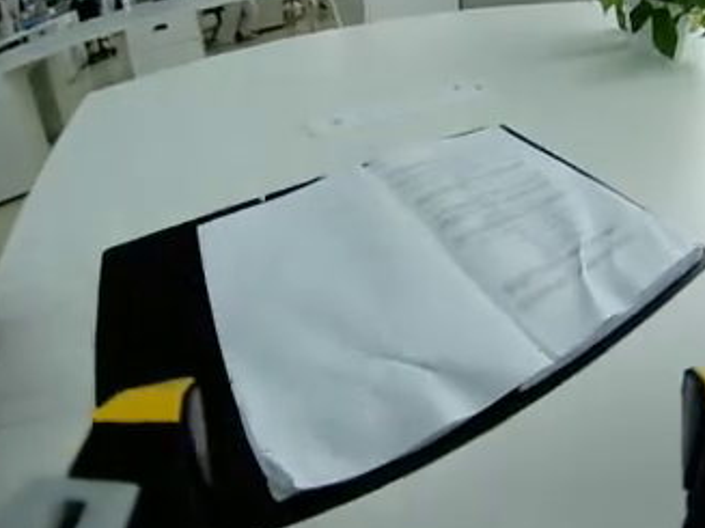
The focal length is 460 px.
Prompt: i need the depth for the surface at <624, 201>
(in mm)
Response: 362 millimetres

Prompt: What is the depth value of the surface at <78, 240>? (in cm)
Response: 45.6 centimetres

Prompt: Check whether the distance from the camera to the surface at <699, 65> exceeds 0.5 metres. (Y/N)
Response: Y

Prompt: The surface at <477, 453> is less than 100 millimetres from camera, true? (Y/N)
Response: N

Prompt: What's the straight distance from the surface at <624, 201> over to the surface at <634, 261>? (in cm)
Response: 8.8 centimetres

